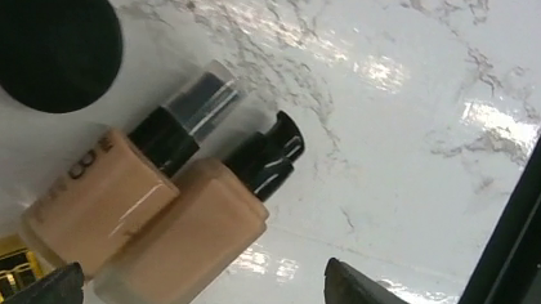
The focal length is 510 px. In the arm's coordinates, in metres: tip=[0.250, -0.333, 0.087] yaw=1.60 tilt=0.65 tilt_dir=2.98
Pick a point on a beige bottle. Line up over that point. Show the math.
Beige bottle: at (219, 214)
Going straight down, the gripper lands at: (187, 233)
Error right in the image: about 0.012 m
Error up in the image: about 0.007 m
Image right, in the arm's axes = (cos(yaw), sin(yaw)) = (cos(1.60), sin(1.60)) = (-0.029, 1.000)
Image up, in the arm's axes = (-sin(yaw), cos(yaw)) = (-1.000, -0.029)
Move = error right * image right + error up * image up = 0.012 * (-0.029, 1.000) + 0.007 * (-1.000, -0.029) = (-0.007, 0.012) m
Target = tip + move = (0.250, -0.333) + (-0.007, 0.012) = (0.243, -0.321) m
Distance to move = sqrt((-0.007)^2 + 0.012^2) = 0.014 m
Lined up already (within 0.02 m)? 0.014 < 0.02, so yes
